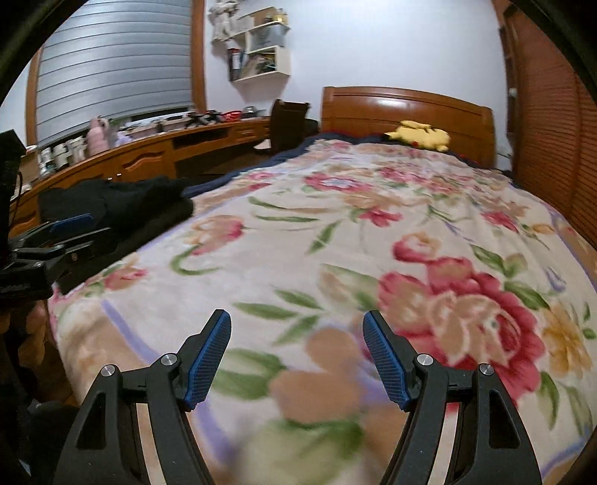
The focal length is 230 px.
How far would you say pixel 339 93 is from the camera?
140.9 cm

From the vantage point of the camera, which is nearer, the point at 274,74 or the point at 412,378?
the point at 412,378

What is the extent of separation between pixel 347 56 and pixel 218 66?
1011 mm

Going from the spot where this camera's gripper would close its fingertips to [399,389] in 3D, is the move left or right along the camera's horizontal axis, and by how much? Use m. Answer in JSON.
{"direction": "right", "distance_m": 0.034}

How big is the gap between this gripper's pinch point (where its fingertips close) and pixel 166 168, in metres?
1.16

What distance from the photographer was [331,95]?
143.7 cm

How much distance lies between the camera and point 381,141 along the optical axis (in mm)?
1212

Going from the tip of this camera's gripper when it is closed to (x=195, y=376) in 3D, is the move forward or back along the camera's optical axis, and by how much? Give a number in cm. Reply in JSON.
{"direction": "back", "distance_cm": 6.2}

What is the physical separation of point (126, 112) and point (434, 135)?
6.011 feet

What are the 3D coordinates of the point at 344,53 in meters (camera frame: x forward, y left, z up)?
(1.272, -0.332, 1.427)

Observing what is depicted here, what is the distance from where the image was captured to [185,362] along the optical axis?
2.81 inches

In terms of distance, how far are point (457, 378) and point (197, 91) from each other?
193.5cm

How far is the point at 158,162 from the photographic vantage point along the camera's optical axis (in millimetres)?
941

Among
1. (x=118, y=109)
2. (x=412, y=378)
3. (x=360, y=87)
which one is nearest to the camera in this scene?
(x=412, y=378)

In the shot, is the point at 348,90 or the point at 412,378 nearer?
the point at 412,378

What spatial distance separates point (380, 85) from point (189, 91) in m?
1.37

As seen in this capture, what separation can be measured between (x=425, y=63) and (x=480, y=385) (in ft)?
6.01

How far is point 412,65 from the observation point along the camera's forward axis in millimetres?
1118

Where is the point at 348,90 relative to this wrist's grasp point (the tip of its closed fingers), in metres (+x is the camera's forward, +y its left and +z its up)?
(1.245, -0.344, 1.143)

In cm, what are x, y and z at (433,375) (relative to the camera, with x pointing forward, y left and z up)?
(6.4, -4.6, -4.3)

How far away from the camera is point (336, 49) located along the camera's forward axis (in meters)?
1.28

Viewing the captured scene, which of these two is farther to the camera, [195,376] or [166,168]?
[166,168]

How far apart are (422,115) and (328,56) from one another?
2.713ft

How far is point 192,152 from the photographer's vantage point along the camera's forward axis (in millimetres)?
1111

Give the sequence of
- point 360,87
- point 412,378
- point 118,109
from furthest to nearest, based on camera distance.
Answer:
point 360,87 > point 118,109 > point 412,378

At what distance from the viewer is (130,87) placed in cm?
92.5

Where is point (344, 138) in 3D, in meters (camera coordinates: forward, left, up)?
(1.332, -0.277, 0.673)
